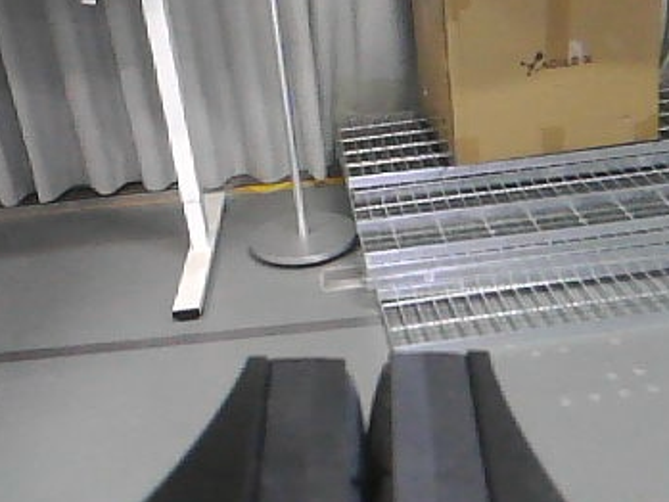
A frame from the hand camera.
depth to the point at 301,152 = 277 cm
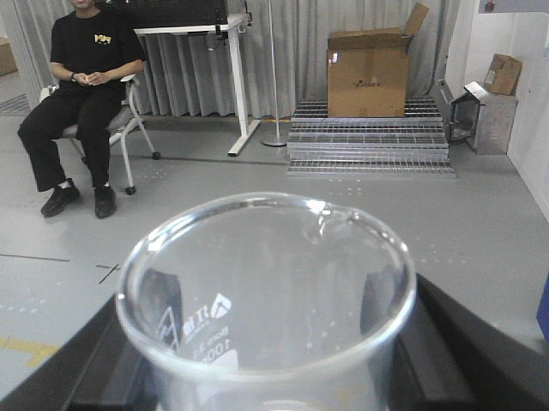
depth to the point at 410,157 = 261 cm
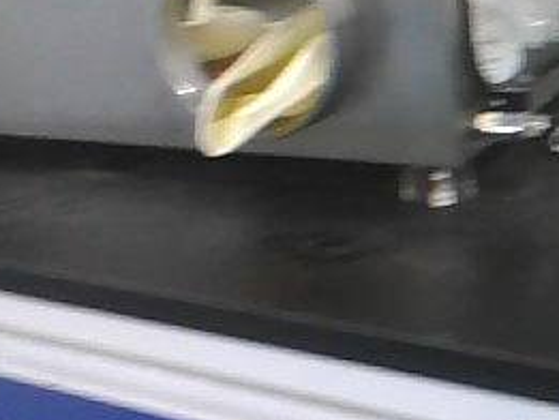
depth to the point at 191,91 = 78 cm
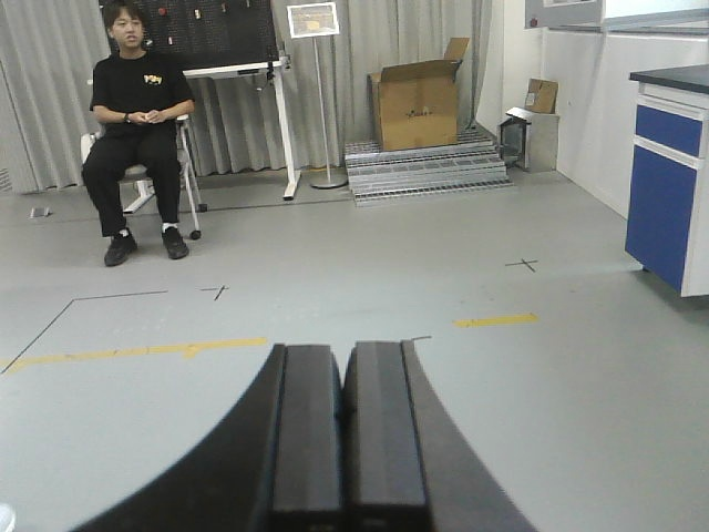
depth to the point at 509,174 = 354 cm
